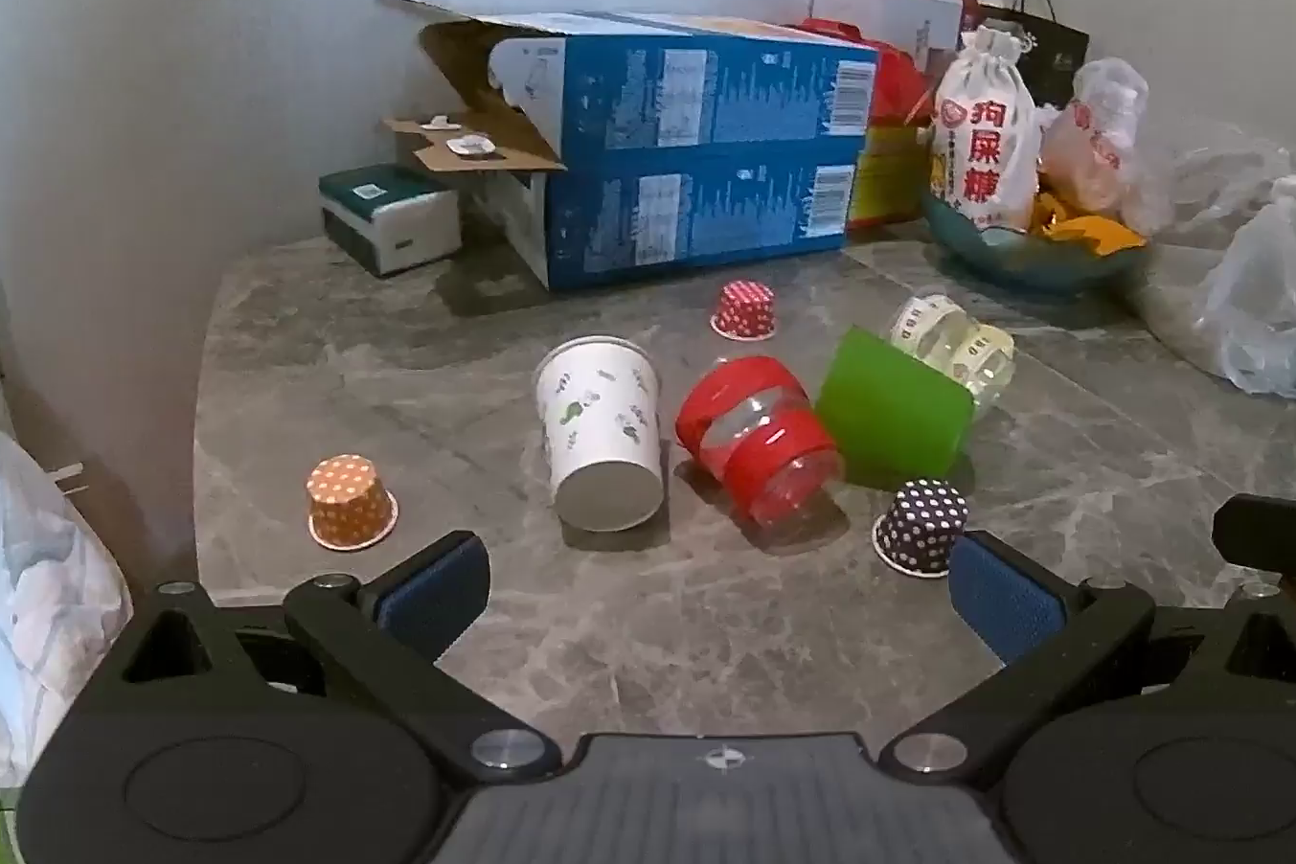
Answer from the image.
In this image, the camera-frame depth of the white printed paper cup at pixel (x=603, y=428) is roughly 33 centimetres.
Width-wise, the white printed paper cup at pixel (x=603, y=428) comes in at 6 centimetres.
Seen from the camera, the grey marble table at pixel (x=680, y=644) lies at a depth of 29 centimetres.
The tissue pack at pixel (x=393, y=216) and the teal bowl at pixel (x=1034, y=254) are 55 centimetres apart.
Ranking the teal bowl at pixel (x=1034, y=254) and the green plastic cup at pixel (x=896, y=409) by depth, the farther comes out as the teal bowl.
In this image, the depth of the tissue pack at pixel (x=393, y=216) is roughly 54 centimetres.
